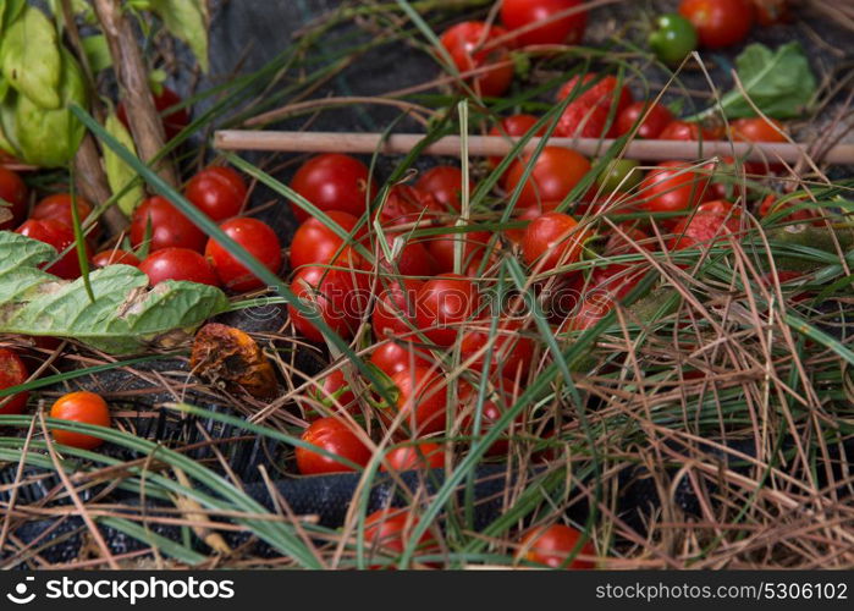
The depth at the yellow-green leaf at column 121, row 169 is 0.456 meters.
The camera is separated from point column 646, row 73 by 0.529 meters.
The depth at the green unripe tomato at column 673, row 38 is 0.521 meters.
Measured from the camera, the red cherry tomato at column 547, row 176 is 0.453 meters away.
The image puts point column 806, row 122 at a depth of 0.508 meters.
Looking through the camera, point column 160, row 264 is about 0.416 meters away.
